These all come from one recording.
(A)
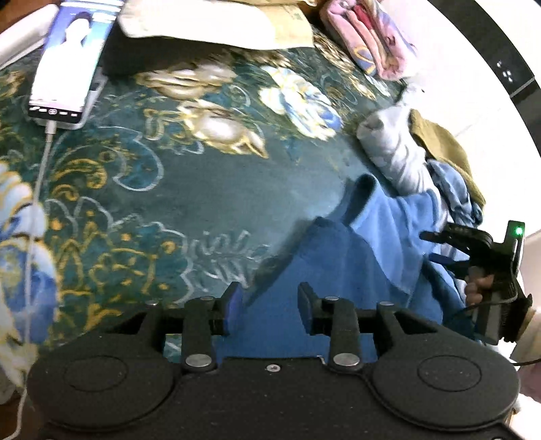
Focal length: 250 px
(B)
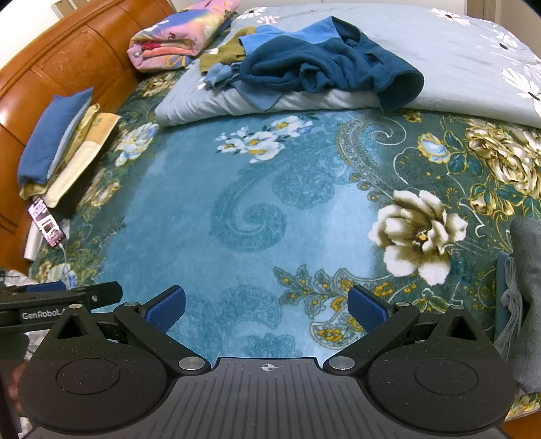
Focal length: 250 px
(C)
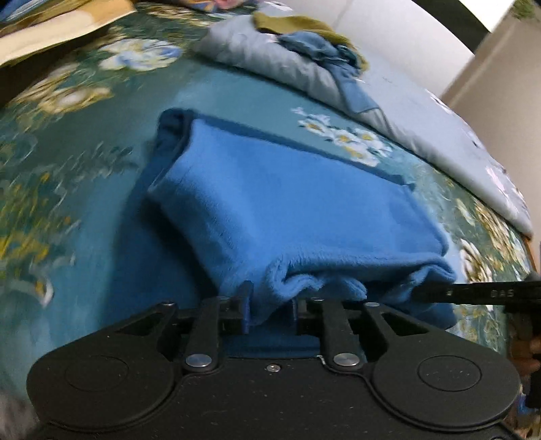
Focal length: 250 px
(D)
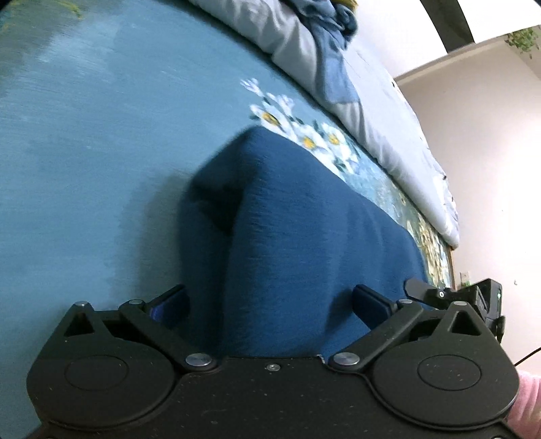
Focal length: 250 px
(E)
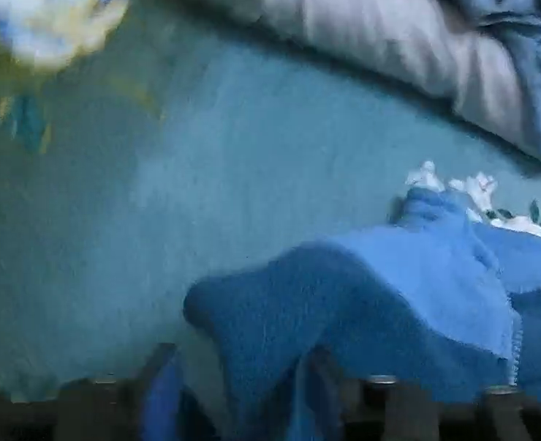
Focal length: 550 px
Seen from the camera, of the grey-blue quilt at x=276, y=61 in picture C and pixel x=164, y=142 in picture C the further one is the grey-blue quilt at x=276, y=61 in picture C.
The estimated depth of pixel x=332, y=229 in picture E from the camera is 36 centimetres.
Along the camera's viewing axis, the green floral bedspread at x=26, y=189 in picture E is 31 centimetres out.
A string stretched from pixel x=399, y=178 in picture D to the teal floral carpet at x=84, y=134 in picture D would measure 59 centimetres.
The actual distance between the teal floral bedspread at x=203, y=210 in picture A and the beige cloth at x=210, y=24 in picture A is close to 24 centimetres.
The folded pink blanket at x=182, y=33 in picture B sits 85 centimetres from the camera.
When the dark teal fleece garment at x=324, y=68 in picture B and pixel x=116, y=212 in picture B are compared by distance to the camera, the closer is the dark teal fleece garment at x=324, y=68 in picture B.
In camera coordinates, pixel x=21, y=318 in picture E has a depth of 27 centimetres.
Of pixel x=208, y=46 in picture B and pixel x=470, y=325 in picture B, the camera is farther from pixel x=208, y=46 in picture B.
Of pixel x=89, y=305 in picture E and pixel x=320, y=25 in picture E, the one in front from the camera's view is pixel x=89, y=305 in picture E.
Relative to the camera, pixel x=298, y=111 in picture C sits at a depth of 45 centimetres.
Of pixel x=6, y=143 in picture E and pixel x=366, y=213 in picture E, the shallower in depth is pixel x=6, y=143 in picture E.
